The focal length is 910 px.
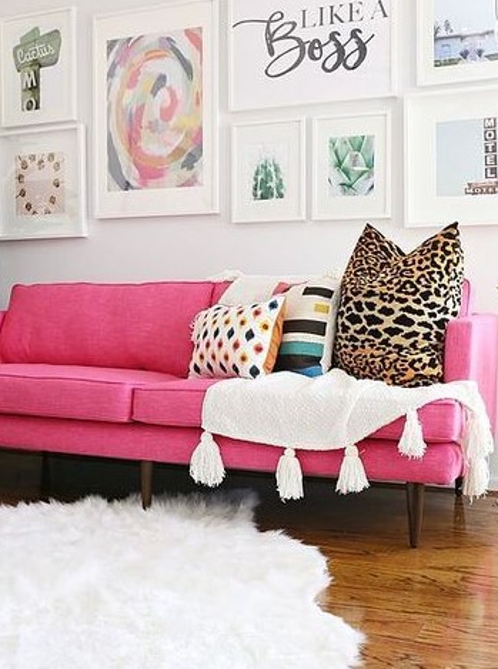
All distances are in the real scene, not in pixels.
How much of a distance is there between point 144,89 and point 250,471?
213 centimetres

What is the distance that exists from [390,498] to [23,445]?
1.41 metres

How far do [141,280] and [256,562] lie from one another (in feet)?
7.04

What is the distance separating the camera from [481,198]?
374cm

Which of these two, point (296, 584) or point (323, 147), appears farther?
point (323, 147)

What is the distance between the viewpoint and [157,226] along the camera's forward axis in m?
4.37

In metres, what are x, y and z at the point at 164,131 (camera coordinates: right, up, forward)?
(-0.40, 0.97, 4.32)

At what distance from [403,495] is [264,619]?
161 cm

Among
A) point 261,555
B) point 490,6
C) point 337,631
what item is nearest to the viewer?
point 337,631

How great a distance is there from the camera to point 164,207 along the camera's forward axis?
4.32m

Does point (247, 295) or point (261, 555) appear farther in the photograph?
point (247, 295)

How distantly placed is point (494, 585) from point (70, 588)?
112 centimetres

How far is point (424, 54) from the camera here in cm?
381

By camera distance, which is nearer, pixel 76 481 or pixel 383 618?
pixel 383 618

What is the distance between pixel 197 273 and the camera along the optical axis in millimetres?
4297

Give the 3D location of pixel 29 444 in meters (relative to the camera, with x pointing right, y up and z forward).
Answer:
(-0.81, -0.41, 3.34)

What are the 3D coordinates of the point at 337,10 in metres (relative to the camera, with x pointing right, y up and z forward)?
(0.38, 1.41, 3.97)

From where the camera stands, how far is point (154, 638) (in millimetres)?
1951

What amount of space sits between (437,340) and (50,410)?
1.38 meters

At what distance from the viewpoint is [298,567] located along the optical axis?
8.29 ft

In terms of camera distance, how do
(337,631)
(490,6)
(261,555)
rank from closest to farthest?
(337,631)
(261,555)
(490,6)

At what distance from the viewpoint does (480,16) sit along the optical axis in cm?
371

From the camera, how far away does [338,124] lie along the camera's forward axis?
13.0 ft
